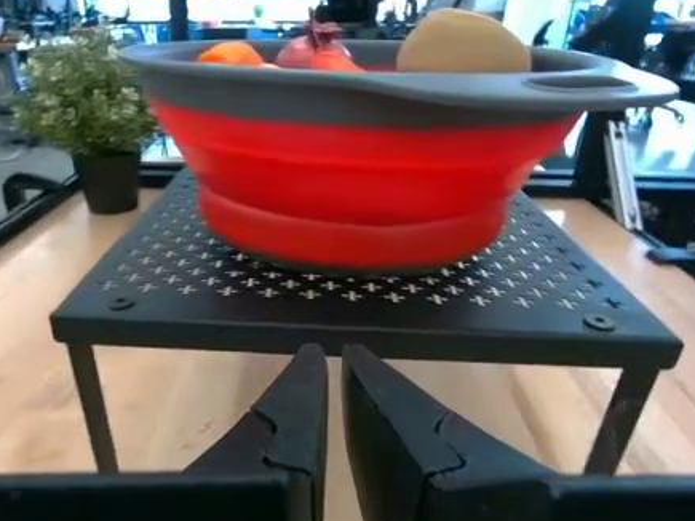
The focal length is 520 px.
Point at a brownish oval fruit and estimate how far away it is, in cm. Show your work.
Location: (460, 42)
Endpoints: (407, 39), (522, 42)
Span in the image = √((522 - 407)² + (42 - 39)²) = 115 px
True span ≈ 5.4 cm
Depth = focal length × true span / span in the image = 520 × 5.4 / 115 = 24.4 cm
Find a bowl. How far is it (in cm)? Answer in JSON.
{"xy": [361, 168], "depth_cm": 16.2}
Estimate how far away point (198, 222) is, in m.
0.274
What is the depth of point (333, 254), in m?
0.195
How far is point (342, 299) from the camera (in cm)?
20.0
